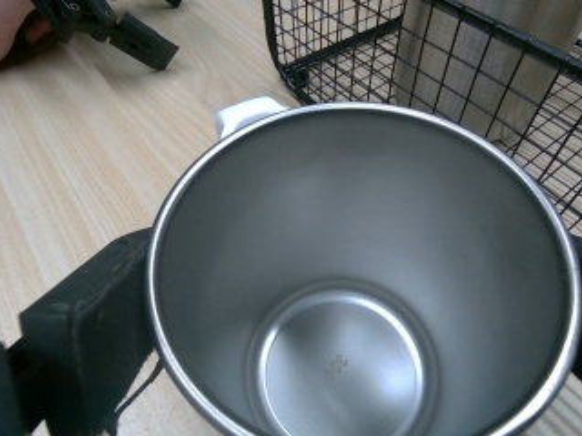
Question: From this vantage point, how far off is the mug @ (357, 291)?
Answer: approximately 4.8 inches

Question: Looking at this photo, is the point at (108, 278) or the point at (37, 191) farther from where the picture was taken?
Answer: the point at (37, 191)

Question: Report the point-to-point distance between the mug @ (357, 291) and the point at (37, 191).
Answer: approximately 8.0 inches

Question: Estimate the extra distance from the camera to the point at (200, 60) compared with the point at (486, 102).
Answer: approximately 4.3 inches

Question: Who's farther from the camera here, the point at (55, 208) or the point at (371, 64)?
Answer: the point at (371, 64)

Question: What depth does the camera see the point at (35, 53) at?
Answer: approximately 12.8 inches

